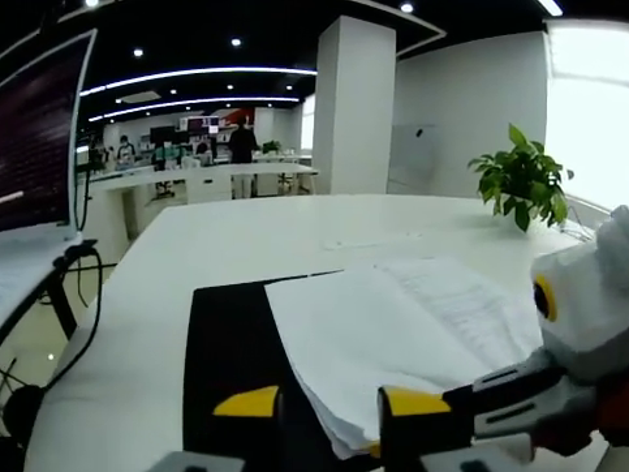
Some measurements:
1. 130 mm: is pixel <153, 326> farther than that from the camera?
yes
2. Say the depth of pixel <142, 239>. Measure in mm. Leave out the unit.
624
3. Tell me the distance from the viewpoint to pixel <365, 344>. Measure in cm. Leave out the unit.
28
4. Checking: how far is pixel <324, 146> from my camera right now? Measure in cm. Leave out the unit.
297
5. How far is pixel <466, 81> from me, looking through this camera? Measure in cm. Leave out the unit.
250
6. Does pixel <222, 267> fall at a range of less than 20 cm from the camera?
no
